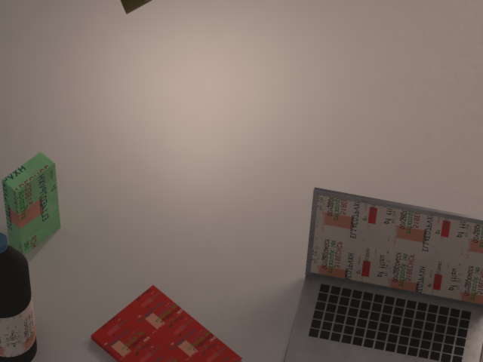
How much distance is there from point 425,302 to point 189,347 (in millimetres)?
416

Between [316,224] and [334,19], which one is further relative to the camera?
[334,19]

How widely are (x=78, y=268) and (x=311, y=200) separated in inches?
17.15

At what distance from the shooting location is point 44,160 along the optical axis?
383.6cm

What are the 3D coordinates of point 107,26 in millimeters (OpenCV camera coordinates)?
(-254, -293, 4271)

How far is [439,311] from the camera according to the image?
3862mm

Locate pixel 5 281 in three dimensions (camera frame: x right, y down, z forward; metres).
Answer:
(-0.378, 0.161, 3.605)

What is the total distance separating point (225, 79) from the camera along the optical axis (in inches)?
165.11

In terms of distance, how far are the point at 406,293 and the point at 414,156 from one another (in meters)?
0.31

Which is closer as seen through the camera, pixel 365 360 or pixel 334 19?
pixel 365 360

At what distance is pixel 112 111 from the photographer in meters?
4.14

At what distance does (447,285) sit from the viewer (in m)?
3.85

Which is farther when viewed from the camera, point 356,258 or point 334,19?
point 334,19

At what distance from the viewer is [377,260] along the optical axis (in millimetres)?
3849

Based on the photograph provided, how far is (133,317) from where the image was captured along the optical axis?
12.630 ft

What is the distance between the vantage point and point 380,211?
12.385 ft

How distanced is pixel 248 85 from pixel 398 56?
291 millimetres
